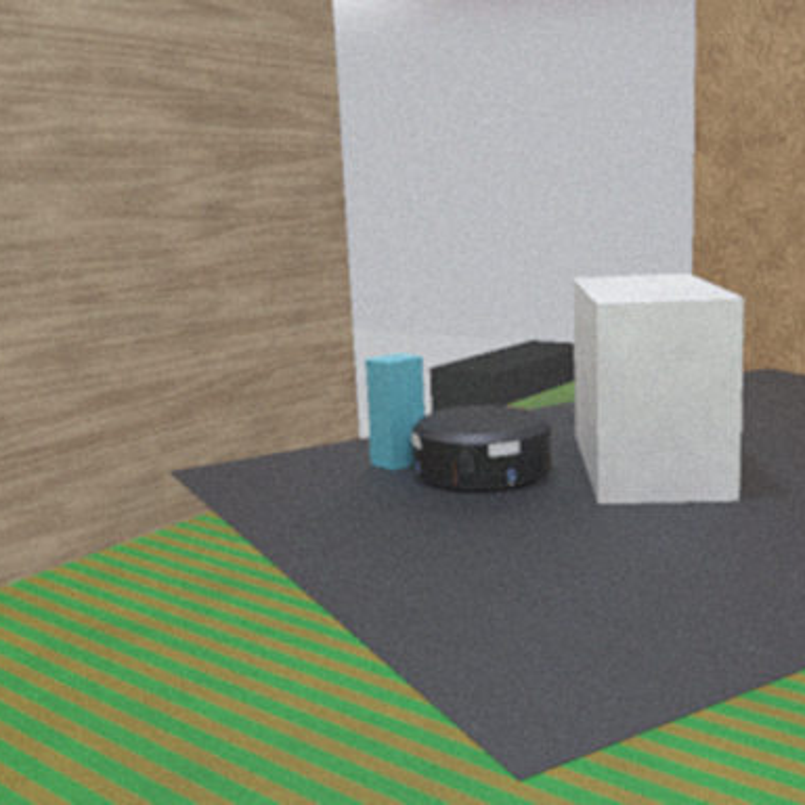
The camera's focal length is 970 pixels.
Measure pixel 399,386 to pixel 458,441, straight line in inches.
roughly 2.8 in

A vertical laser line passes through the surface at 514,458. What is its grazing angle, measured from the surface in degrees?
roughly 0 degrees

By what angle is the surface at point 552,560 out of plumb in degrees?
roughly 90 degrees

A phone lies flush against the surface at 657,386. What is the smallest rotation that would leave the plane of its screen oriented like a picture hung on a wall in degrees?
roughly 0 degrees

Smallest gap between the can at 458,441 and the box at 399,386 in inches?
roughly 0.2 in

